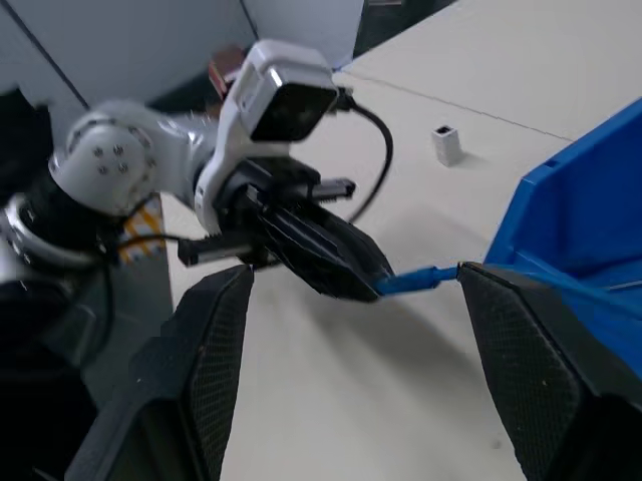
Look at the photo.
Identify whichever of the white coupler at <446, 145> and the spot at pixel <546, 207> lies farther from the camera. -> the white coupler at <446, 145>
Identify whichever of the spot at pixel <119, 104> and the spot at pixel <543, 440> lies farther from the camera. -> the spot at pixel <119, 104>
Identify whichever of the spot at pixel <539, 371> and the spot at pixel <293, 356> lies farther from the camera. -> the spot at pixel <293, 356>
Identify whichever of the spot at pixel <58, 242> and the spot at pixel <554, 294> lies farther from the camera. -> the spot at pixel <58, 242>
